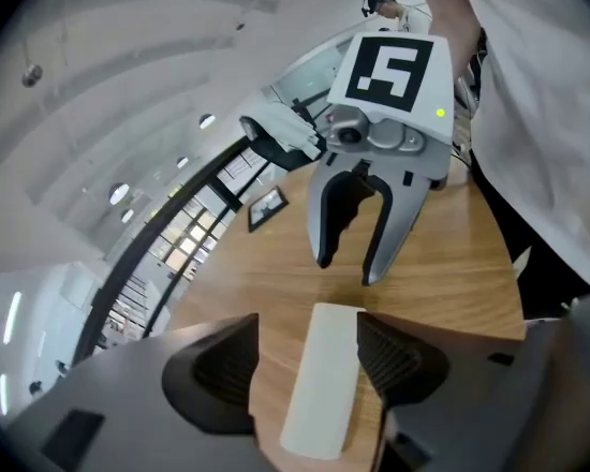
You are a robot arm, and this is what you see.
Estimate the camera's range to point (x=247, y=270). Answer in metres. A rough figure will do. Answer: Somewhere near 0.40 m.
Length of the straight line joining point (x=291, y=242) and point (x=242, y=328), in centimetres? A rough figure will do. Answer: Somewhere around 31 cm.
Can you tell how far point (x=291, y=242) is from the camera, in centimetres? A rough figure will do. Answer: Approximately 36 cm.
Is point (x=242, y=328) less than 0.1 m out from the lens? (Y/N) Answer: Y
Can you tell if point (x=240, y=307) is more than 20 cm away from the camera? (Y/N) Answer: Y
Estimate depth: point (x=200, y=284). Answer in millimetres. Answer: Estimated at 513 mm.
